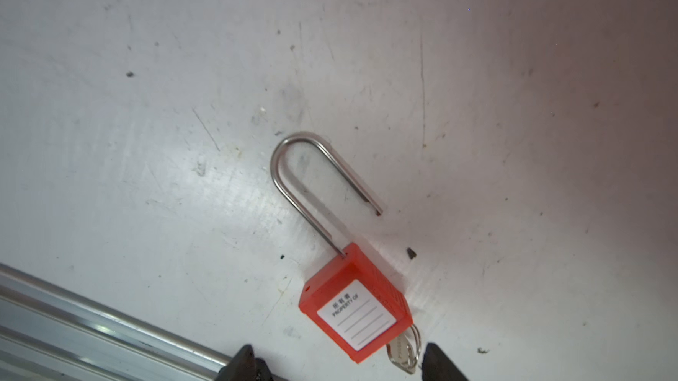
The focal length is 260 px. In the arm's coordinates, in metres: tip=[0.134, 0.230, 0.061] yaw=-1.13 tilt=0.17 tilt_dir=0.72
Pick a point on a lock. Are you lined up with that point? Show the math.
Lock: pixel (350, 299)
Going straight down, the gripper lands at: (335, 300)
Gap right in the picture ≈ 0.007 m
Gap up in the picture ≈ 0.001 m
Picture right, in the arm's axes = (cos(yaw), sin(yaw)) = (cos(-1.13), sin(-1.13)) = (0.427, -0.904)
Picture up, in the arm's axes = (-sin(yaw), cos(yaw)) = (0.904, 0.427)
Move = gap right × picture right + gap up × picture up = 0.007 × (0.427, -0.904) + 0.001 × (0.904, 0.427) = (0.004, -0.006) m
Goal = tip + move = (0.134, 0.230) + (0.004, -0.006) = (0.138, 0.224) m
Length of the move = √(0.004² + (-0.006)²) = 0.007 m
Lined up (within 0.02 m)? 0.007 < 0.02, so yes
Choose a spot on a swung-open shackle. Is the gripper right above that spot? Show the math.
Swung-open shackle: pixel (302, 137)
Going straight down, the gripper lands at: (335, 300)
Gap right in the picture ≈ -0.017 m
Gap up in the picture ≈ 0.072 m
Picture right, in the arm's axes = (cos(yaw), sin(yaw)) = (cos(-1.13), sin(-1.13)) = (0.427, -0.904)
Picture up, in the arm's axes = (-sin(yaw), cos(yaw)) = (0.904, 0.427)
Move = gap right × picture right + gap up × picture up = -0.017 × (0.427, -0.904) + 0.072 × (0.904, 0.427) = (0.058, 0.046) m
Goal = tip + move = (0.134, 0.230) + (0.058, 0.046) = (0.192, 0.276) m
Length of the move = √(0.058² + 0.046²) = 0.074 m
Lined up (within 0.02 m)? 0.074 ≥ 0.02, so no
